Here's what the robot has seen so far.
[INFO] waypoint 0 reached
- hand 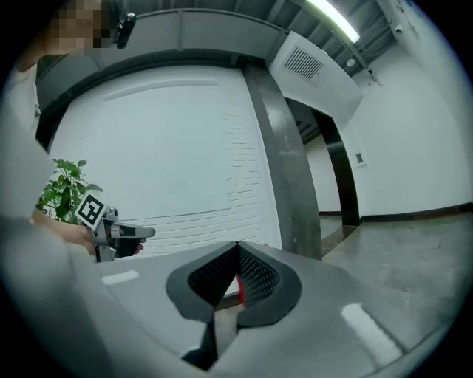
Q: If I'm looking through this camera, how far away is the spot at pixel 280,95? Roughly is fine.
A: 117 centimeters.
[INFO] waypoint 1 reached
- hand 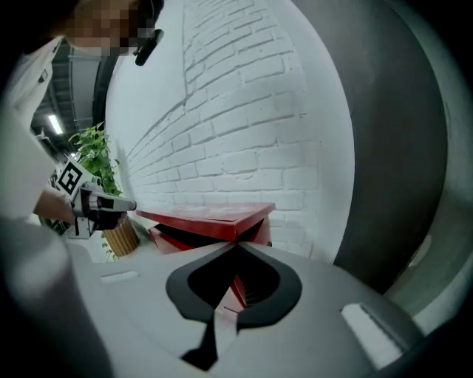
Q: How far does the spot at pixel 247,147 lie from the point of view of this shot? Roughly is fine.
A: 31 centimeters.
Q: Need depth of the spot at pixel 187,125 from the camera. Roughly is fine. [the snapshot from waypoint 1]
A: 38 centimeters.
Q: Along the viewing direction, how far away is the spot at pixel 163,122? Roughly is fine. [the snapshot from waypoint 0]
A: 94 centimeters.
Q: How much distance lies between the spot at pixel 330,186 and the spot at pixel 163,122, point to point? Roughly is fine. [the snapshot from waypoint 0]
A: 380 centimeters.
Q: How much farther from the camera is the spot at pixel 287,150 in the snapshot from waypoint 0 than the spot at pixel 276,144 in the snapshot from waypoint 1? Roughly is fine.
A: 72 centimeters.
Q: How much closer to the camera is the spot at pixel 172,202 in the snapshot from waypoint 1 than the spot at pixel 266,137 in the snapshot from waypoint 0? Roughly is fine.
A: 52 centimeters.
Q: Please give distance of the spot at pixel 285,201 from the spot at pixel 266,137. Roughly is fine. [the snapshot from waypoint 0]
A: 69 centimeters.
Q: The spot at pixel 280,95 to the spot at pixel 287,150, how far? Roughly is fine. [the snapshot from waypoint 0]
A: 88 centimeters.
